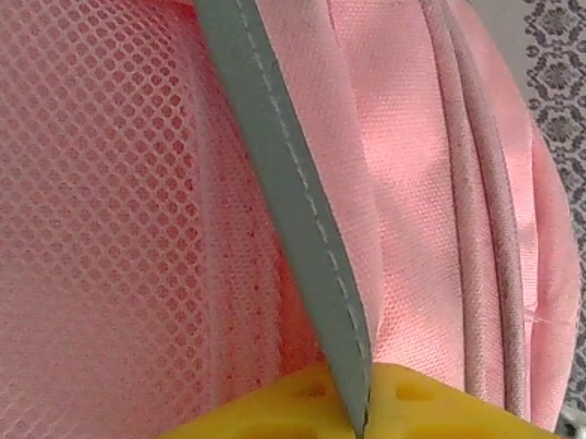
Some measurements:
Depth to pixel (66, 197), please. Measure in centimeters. 9.1 cm
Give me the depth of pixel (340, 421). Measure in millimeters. 73 mm
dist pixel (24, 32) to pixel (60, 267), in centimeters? 3.5 cm
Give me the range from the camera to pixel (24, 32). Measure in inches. 3.5 in
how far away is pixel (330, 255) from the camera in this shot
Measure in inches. 2.9 in
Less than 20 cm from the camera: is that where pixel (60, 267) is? Yes
